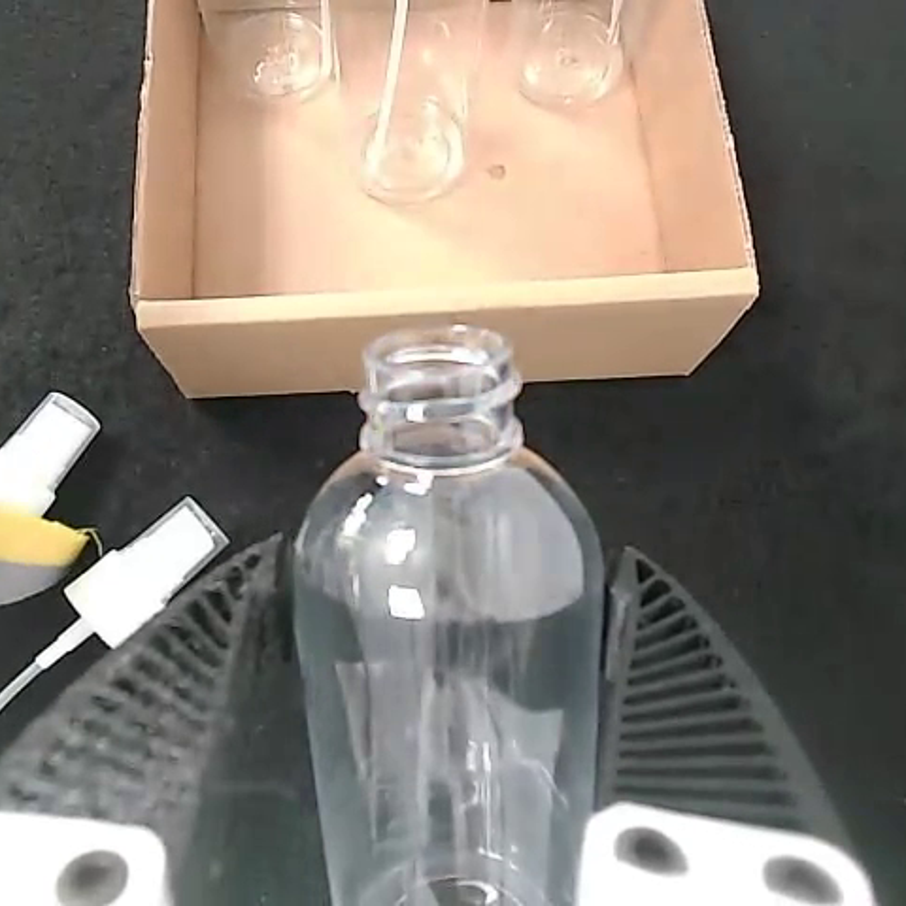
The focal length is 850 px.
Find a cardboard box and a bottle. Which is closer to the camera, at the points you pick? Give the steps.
Cardboard box: at (589, 236), depth ≈ 28.5 cm
Bottle: at (452, 567), depth ≈ 11.1 cm
Comparison: 11.1 < 28.5
Answer: bottle
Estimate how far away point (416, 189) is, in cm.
29.5
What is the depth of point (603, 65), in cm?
29.9
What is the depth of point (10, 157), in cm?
30.2
